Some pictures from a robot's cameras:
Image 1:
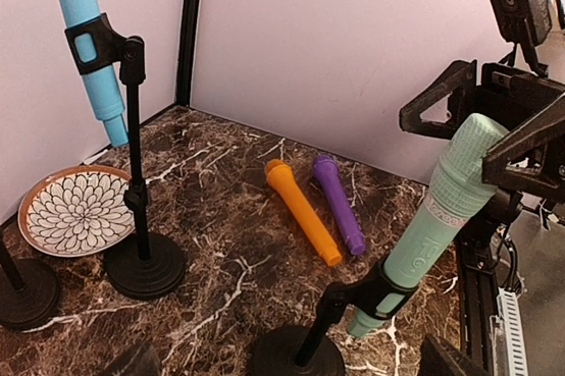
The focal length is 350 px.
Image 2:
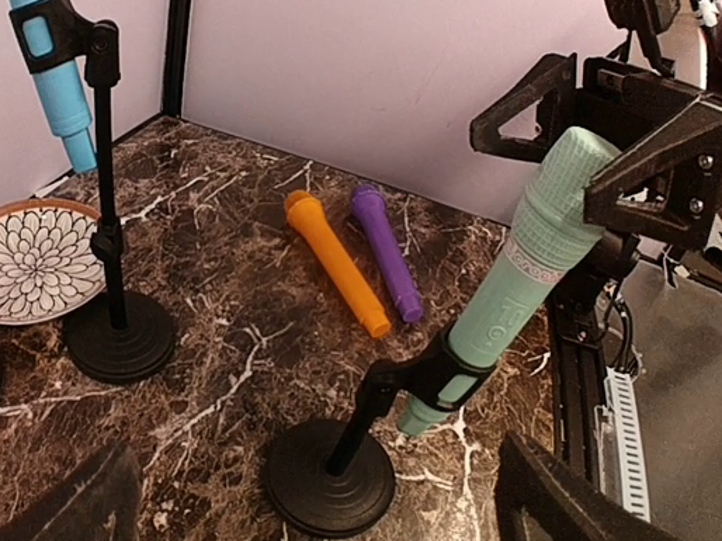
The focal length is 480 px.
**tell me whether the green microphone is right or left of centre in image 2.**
Right

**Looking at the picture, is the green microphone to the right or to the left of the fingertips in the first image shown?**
Right

